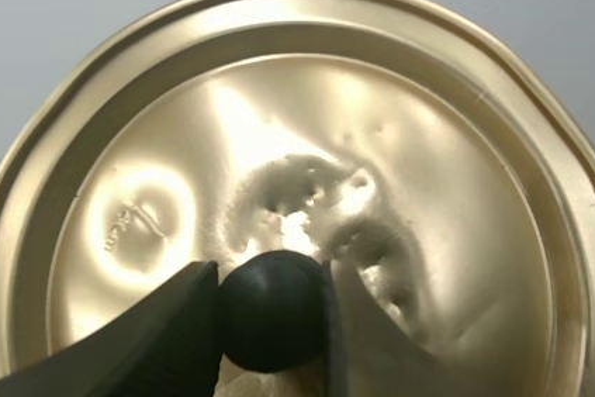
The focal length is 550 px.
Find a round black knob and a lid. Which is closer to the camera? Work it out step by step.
Round black knob: pixel (270, 297), depth ≈ 11.9 cm
Lid: pixel (321, 117), depth ≈ 14.6 cm
Depths: 11.9 < 14.6
Answer: round black knob
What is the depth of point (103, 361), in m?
0.075
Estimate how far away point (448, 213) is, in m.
0.141
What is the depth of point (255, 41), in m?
0.147
